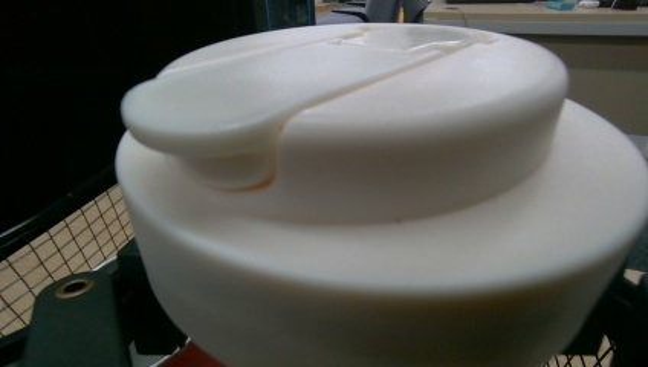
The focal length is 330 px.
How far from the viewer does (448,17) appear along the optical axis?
126.4 cm

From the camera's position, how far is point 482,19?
1.209m

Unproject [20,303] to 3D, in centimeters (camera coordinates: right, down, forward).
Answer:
(-32.4, 12.9, 35.4)

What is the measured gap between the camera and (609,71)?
1172mm

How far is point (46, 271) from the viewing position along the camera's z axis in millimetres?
385

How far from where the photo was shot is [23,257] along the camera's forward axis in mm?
409

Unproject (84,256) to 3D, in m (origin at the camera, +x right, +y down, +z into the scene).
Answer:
(-0.294, 0.090, 0.406)

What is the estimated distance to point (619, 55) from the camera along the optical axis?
1.143 m

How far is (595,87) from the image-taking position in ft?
3.970

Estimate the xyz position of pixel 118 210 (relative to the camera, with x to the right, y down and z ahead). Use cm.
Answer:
(-29.7, 3.9, 47.9)

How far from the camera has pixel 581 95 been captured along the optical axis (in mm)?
1235

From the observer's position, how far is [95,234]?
1.438 ft
